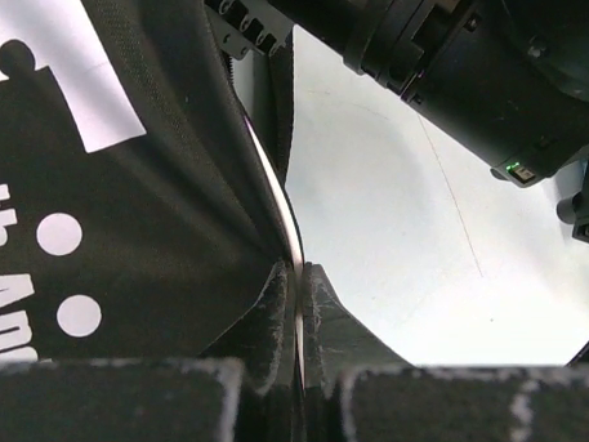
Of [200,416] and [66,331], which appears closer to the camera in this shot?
[200,416]

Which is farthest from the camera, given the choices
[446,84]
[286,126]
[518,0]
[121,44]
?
[286,126]

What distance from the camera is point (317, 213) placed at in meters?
0.25

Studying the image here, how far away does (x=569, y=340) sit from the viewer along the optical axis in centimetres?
33.8

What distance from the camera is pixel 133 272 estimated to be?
7.89 inches

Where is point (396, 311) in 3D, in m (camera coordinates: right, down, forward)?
(0.056, 0.049, 0.273)

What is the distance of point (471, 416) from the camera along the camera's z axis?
0.03 meters

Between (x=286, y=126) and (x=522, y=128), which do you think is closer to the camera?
(x=522, y=128)

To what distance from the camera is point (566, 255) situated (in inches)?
13.31

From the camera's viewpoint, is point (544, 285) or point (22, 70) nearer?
point (22, 70)

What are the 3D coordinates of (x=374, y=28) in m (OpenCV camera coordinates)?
(0.024, -0.058, 0.147)

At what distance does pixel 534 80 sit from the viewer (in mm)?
138

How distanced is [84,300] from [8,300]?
2.7 cm

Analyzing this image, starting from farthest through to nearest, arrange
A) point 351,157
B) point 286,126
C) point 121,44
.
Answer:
1. point 351,157
2. point 286,126
3. point 121,44

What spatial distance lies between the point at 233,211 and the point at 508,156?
10.1cm

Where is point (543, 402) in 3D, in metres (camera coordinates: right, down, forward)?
(0.016, 0.012, 0.031)

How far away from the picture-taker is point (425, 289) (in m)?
0.28

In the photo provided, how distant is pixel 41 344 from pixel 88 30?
12.1cm

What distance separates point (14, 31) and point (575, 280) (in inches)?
14.13

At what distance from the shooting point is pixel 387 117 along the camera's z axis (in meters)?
0.28

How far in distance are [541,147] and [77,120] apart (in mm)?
169

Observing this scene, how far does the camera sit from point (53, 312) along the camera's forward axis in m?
0.19
